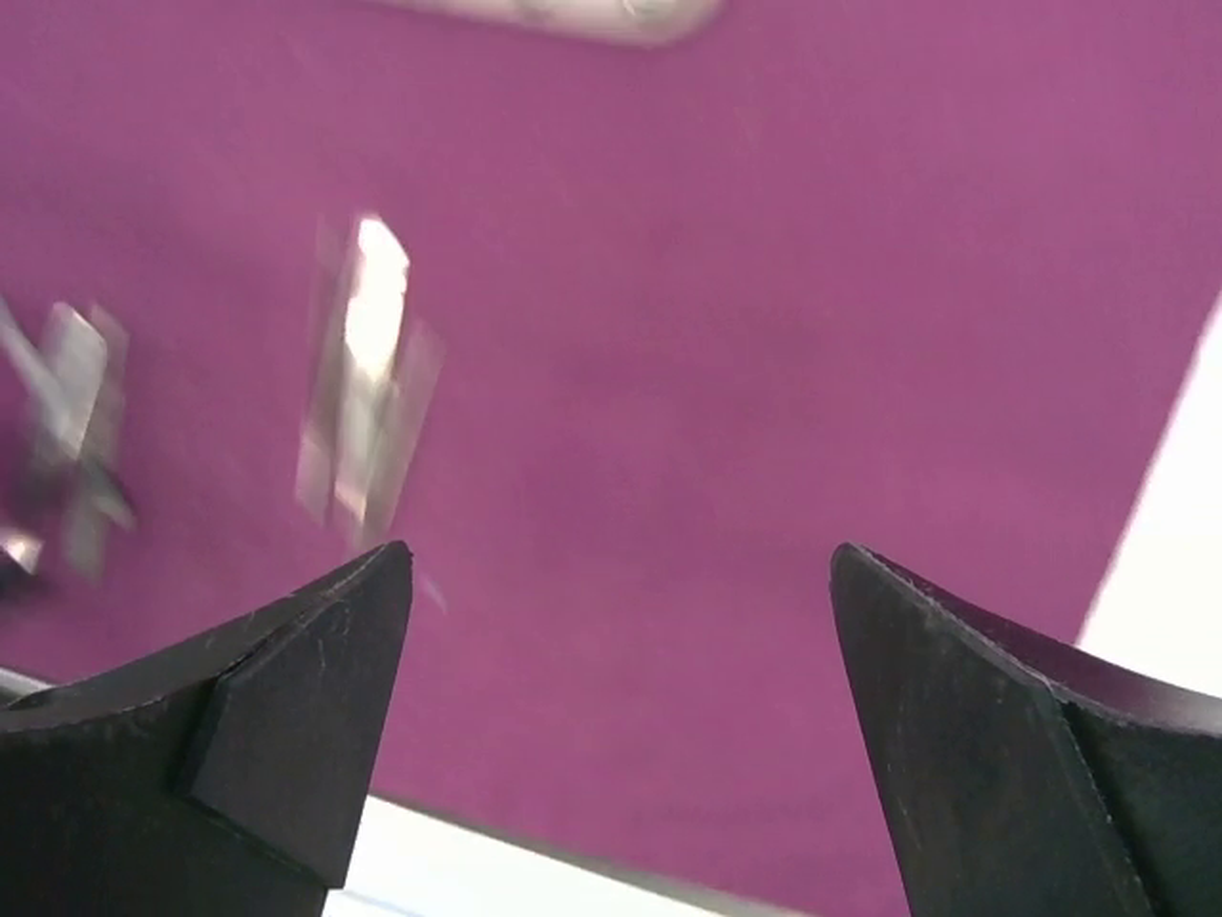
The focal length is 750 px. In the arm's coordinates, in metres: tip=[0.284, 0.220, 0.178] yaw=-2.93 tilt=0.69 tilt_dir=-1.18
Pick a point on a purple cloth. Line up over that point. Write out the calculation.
Purple cloth: pixel (808, 277)
Where the gripper would land: (680, 434)
Error right in the picture ≈ 0.048 m
Error up in the picture ≈ 0.063 m
Picture right, in the arm's axes = (cos(yaw), sin(yaw)) = (cos(-2.93), sin(-2.93)) = (-0.978, -0.210)
Picture up, in the arm's axes = (-sin(yaw), cos(yaw)) = (0.210, -0.978)
Move = error right × picture right + error up × picture up = 0.048 × (-0.978, -0.210) + 0.063 × (0.210, -0.978) = (-0.034, -0.072) m
New position = tip + move = (0.284, 0.220) + (-0.034, -0.072) = (0.250, 0.148) m
Distance to move = √((-0.034)² + (-0.072)²) = 0.080 m
Already lined up (within 0.02 m)? 0.080 ≥ 0.02, so no
